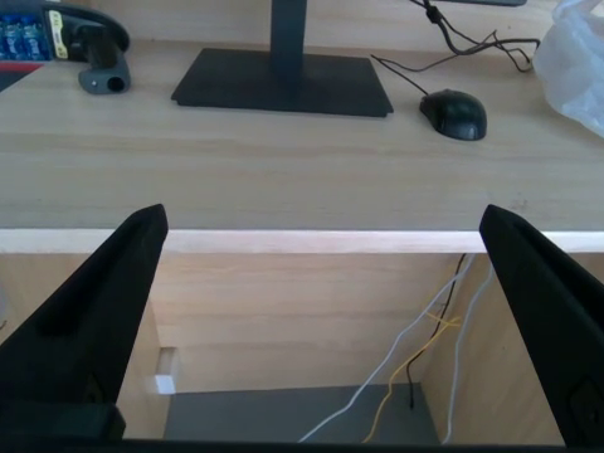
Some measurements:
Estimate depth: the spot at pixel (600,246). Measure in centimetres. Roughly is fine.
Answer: 29 centimeters
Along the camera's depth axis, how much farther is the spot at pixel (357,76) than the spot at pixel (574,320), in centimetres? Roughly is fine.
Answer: 42 centimeters
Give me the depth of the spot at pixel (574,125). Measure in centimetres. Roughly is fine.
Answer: 46 centimeters
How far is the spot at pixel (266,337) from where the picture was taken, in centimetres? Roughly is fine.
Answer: 104 centimeters
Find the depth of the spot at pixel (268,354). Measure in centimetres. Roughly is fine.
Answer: 108 centimeters
